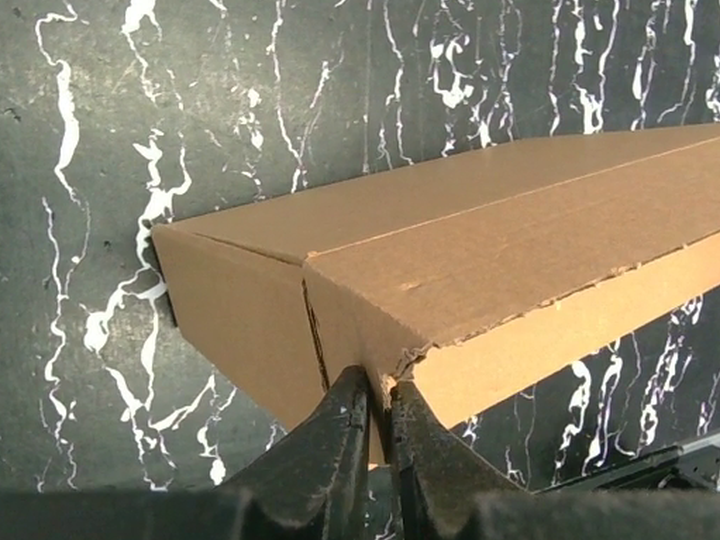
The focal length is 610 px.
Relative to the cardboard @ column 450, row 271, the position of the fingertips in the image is lower.
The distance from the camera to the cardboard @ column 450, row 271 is 14.6cm.
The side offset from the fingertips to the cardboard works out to 1.7cm to the right.
